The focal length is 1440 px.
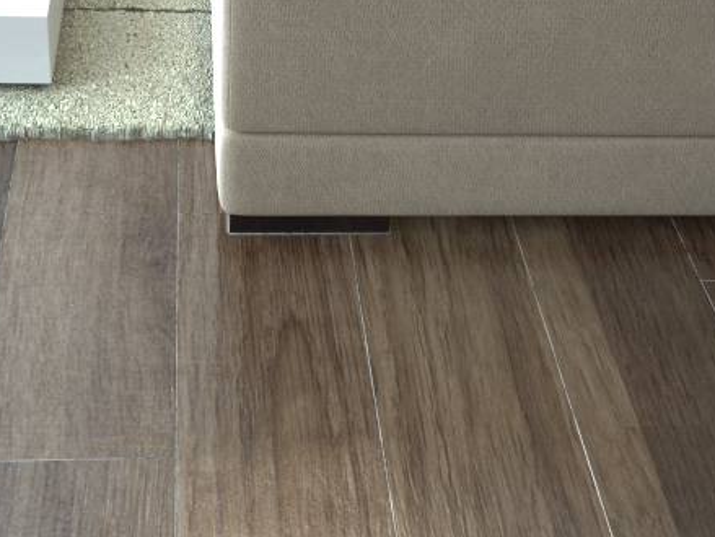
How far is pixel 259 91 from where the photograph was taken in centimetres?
233

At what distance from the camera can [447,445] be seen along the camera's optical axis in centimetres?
215

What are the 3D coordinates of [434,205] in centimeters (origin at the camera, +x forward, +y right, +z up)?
(250, 13, 11)

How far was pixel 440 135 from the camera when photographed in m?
2.43

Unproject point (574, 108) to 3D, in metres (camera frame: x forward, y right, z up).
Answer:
(2.41, 0.36, 0.27)

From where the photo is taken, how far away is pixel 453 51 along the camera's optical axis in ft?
7.61

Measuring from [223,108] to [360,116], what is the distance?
226mm

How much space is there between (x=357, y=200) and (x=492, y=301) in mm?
289

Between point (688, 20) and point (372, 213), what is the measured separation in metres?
0.62

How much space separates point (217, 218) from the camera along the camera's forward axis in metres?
2.56

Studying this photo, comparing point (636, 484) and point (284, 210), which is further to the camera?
point (284, 210)

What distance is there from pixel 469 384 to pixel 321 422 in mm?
249

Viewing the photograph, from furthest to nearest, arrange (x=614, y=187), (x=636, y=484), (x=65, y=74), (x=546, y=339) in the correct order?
(x=65, y=74) → (x=614, y=187) → (x=546, y=339) → (x=636, y=484)

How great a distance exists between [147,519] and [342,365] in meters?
0.43

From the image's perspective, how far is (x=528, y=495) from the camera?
6.82 ft

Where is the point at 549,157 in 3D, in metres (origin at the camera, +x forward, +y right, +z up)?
(2.46, 0.33, 0.19)

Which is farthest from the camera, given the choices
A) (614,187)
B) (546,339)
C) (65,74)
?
(65,74)

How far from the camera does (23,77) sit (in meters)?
2.80

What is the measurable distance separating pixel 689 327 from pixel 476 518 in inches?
23.2

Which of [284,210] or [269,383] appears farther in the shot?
[284,210]

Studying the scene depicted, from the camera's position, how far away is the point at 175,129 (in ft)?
9.03

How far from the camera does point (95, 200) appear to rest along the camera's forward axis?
2574 millimetres

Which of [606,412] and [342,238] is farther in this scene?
[342,238]
